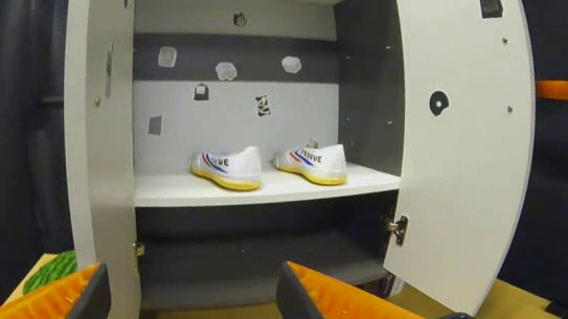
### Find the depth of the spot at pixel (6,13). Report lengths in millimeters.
584 millimeters

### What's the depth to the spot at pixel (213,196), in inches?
19.1 inches

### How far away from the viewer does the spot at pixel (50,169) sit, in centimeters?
82.7 centimeters

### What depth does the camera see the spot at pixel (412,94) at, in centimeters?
55.2 centimeters

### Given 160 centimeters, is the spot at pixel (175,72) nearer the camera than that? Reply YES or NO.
YES

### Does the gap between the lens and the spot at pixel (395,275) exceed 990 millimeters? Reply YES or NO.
NO

